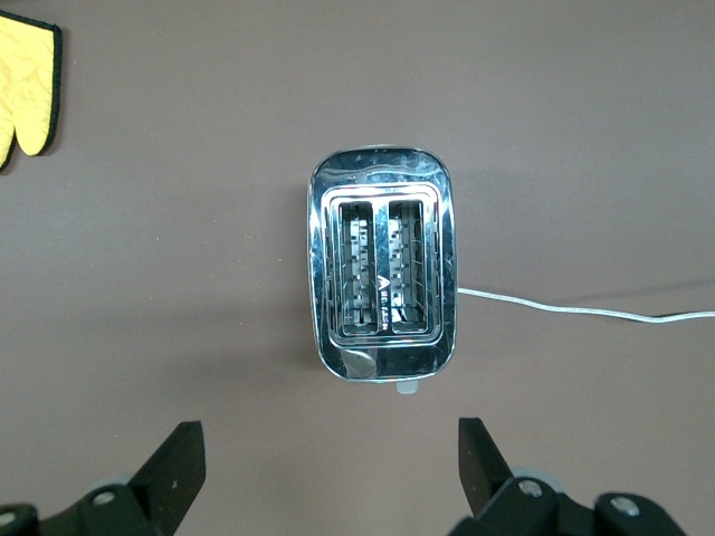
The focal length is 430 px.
Question: Need depth of the spot at column 41, row 431 from the camera. In centimetres, please.
Answer: 65

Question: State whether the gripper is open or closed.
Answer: The gripper is open.

Question: How much distance separates the camera from the spot at column 402, row 516 (centimetres)?
Answer: 66

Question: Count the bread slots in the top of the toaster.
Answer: There are two slots.

Question: Report the depth value at the spot at column 165, row 17. In centimetres, please.
Answer: 60

Question: Say the depth of the toaster at column 383, row 280. In centimetres, please.
Answer: 46

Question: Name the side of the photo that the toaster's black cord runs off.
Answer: The cord is white; right side.

